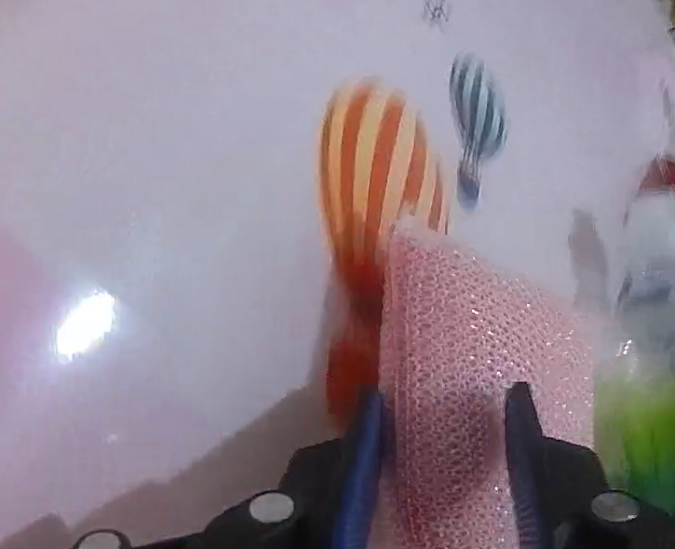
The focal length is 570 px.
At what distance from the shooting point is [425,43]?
7.60 inches

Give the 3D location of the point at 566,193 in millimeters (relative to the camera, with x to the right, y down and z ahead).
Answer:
(108, -39, 254)

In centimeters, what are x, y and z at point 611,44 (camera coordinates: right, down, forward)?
(19.1, -16.8, 35.5)

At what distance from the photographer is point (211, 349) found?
12.2cm

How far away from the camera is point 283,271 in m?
0.138

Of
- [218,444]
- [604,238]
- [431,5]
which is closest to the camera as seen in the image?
[218,444]

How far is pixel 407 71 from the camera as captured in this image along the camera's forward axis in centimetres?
18.3

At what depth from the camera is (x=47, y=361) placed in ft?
0.320

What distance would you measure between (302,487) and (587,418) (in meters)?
0.094

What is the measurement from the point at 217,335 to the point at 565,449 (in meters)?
0.075

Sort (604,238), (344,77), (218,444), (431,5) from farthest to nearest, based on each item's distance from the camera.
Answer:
(604,238)
(431,5)
(344,77)
(218,444)

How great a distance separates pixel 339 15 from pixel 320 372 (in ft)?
0.345

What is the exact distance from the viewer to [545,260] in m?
0.230

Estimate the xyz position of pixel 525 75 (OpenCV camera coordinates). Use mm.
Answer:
(85, -94, 246)

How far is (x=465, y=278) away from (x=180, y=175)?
0.234 ft

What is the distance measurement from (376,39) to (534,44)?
0.417ft

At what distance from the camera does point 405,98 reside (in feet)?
0.591

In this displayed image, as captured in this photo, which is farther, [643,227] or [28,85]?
[643,227]

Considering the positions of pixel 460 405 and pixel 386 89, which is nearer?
pixel 460 405

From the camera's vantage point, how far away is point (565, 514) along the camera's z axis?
0.074 metres

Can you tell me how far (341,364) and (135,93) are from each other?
82 millimetres

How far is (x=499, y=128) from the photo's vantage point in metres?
0.220

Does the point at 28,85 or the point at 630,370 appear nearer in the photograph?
the point at 28,85
